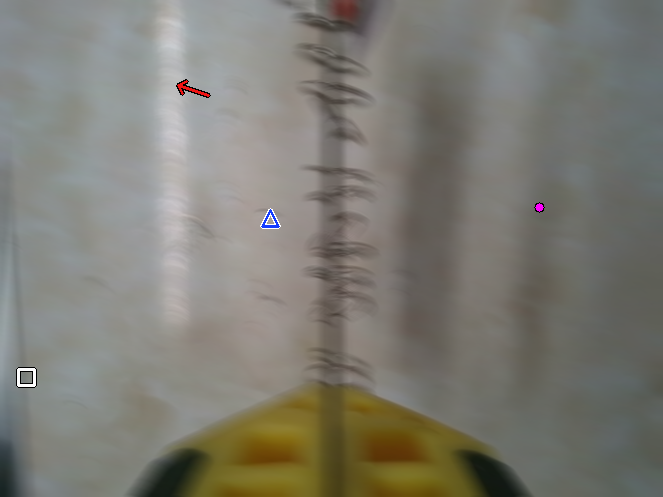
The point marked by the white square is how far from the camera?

Around 230 mm

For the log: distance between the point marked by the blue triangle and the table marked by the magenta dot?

Around 140 mm

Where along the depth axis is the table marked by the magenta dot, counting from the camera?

Around 211 mm

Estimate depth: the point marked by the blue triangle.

Around 216 mm

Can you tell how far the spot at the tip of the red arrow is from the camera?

Around 208 mm

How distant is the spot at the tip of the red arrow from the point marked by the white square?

Around 186 mm

